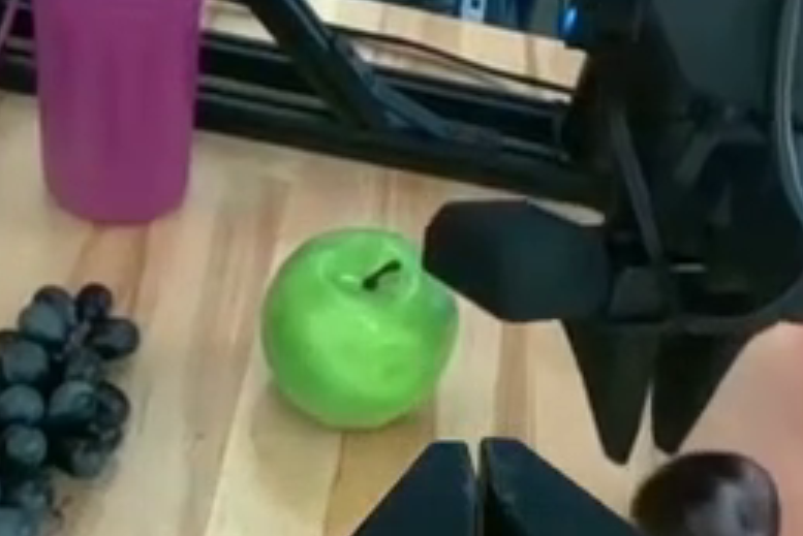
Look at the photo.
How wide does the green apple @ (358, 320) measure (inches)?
3.0
